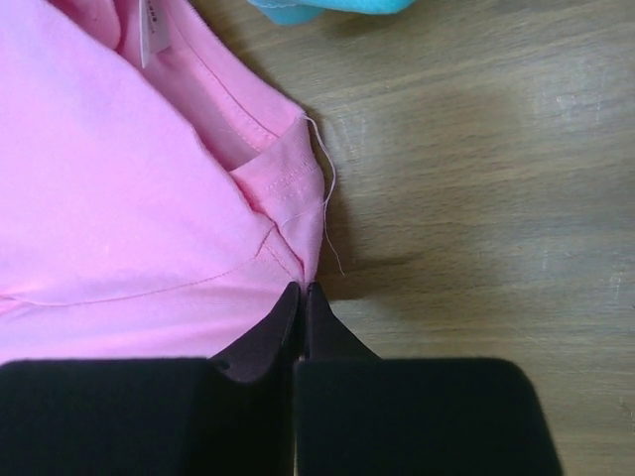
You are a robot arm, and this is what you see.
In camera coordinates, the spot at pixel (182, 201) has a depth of 6.7 inches.
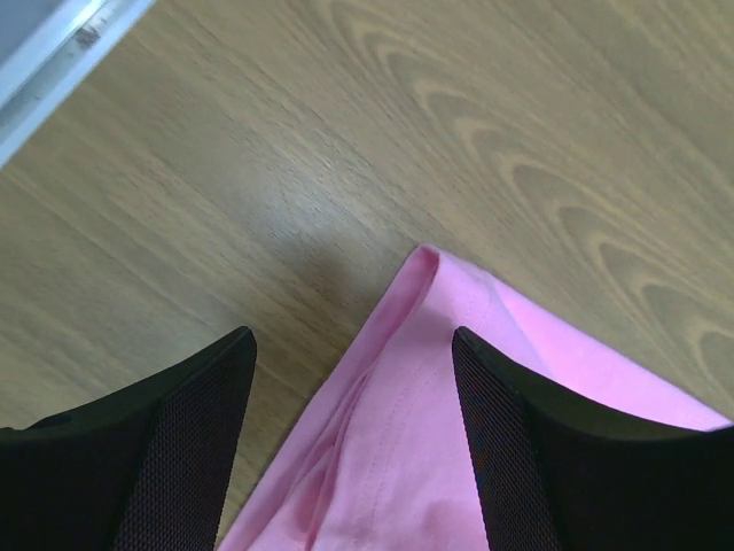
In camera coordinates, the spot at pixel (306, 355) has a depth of 6.8 inches.
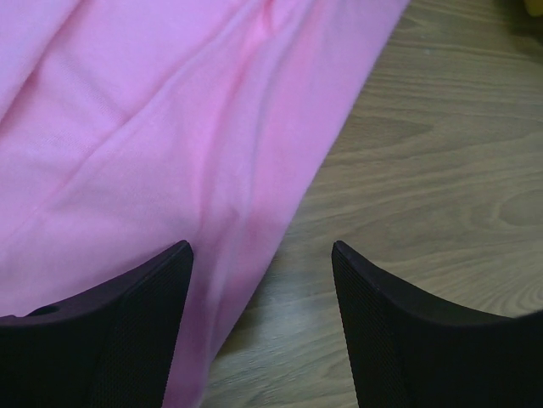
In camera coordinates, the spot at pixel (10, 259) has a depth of 4.6 inches.
